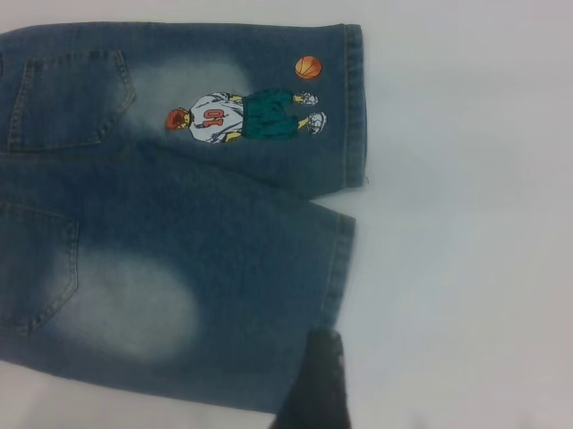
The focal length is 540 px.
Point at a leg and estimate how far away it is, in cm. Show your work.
Pixel: (180, 286)
Opposite edges: (144, 392), (184, 157)
Apparent size = sqrt((184 - 144)^2 + (392 - 157)^2) = 238 px
Actual size ≈ 23.1 cm
Distance = focal length * actual size / apparent size = 540 * 23.1 / 238 = 52.4 cm
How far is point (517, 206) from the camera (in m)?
0.499
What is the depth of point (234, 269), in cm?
51.6
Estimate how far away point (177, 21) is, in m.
0.645
